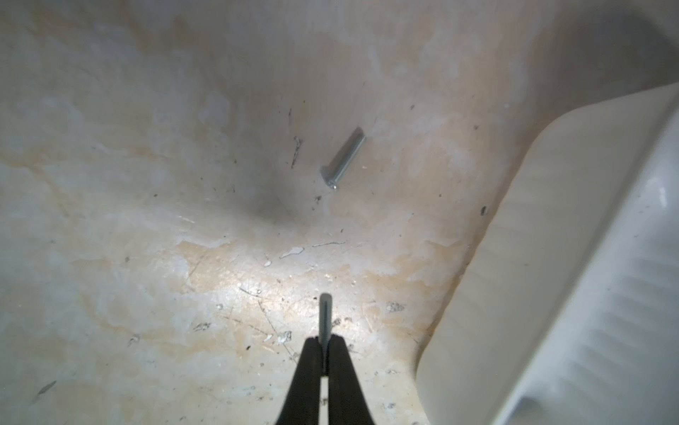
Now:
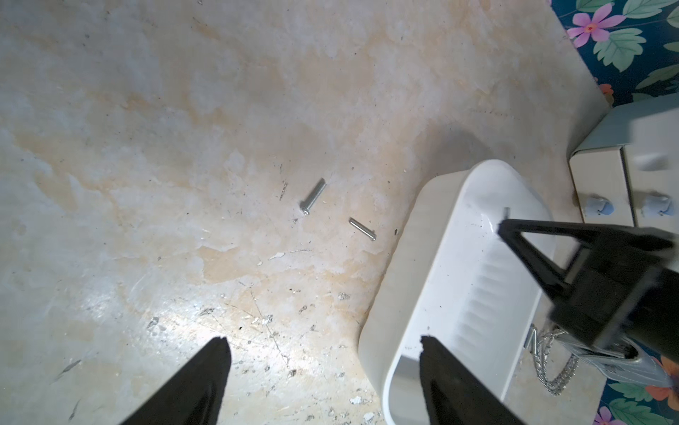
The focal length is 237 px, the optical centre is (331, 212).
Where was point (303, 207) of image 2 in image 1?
[329, 178]
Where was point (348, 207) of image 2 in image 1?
[404, 173]
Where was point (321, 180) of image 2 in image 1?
[358, 131]
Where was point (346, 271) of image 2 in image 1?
[399, 272]
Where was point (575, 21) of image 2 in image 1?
out of view
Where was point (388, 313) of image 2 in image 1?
[470, 348]
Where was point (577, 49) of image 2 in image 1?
out of view
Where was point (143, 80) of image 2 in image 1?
out of view
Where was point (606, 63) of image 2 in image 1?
out of view
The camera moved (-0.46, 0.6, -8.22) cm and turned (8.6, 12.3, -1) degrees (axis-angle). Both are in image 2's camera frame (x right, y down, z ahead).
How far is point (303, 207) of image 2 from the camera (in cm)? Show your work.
Match in image 1: (329, 178)
Lens distortion: small
Corrected for the turn = (329, 178) rotated by (-8.6, -12.3, 1) degrees = (278, 213)
Shift in x = 278 − 303 = -25 px
Pixels from centre = 278 − 331 = -53 px
Depth = (focal length × move right − pixels from centre × move ahead) / shift = (237 × (-0.46) − (-53) × (-8.22)) / (-25) = (-109.02 − 435.66) / (-25) = -544.68 / (-25) = 21.8 cm
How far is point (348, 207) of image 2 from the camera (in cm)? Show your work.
Match in image 1: (404, 173)
Lens distortion: small
Corrected for the turn = (404, 173) rotated by (-8.6, -12.3, 1) degrees = (351, 211)
Shift in y = 211 − 207 = 4 px, too small to triangulate
Depth by eye ≈ 23.4 cm
